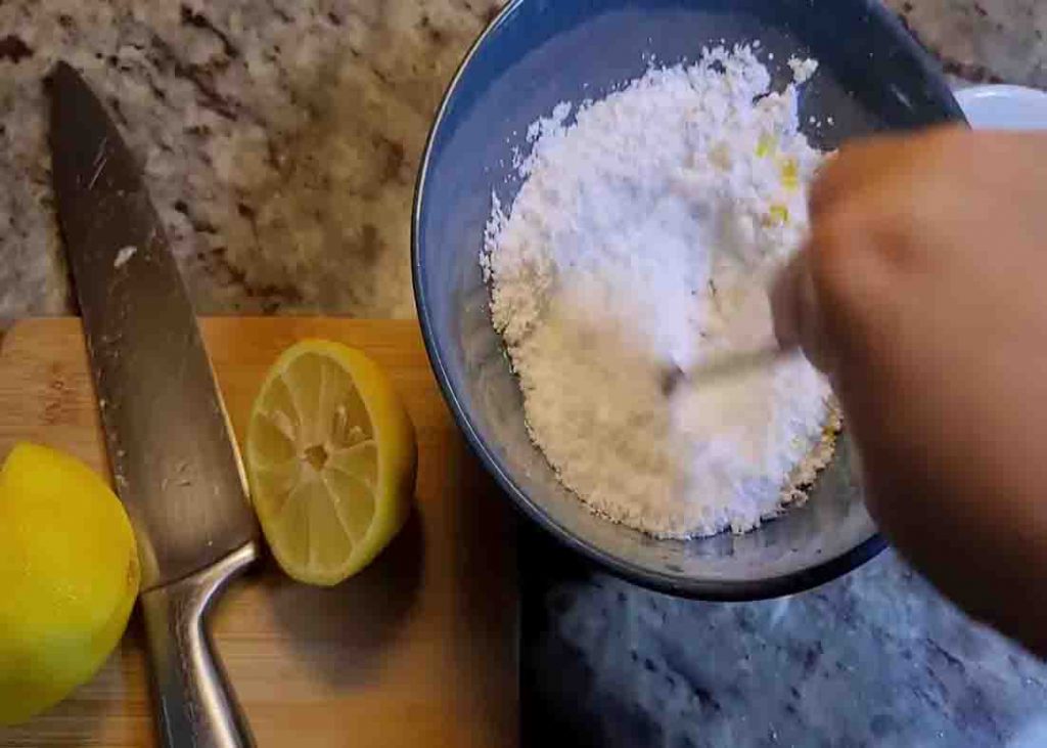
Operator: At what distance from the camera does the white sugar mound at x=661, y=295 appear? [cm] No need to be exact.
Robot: 52
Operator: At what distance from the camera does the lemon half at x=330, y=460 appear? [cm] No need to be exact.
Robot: 51
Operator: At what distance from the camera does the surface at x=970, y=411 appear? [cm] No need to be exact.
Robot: 37
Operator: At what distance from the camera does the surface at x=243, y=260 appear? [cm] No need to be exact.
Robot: 56
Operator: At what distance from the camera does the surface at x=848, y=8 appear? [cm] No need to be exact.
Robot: 52
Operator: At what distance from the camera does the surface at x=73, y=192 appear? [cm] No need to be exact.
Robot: 54
